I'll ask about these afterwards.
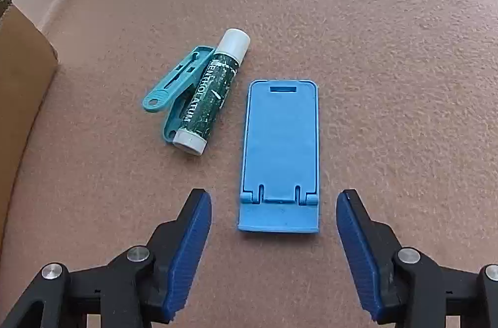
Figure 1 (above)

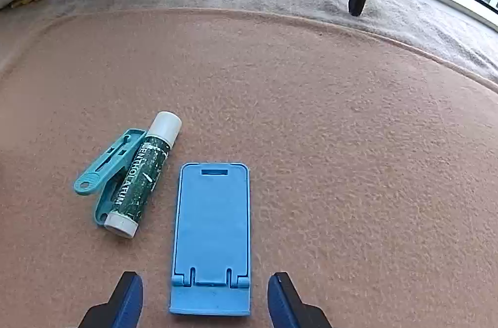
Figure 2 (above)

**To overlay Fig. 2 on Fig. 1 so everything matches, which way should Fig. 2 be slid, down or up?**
up

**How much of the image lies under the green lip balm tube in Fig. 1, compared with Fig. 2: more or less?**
more

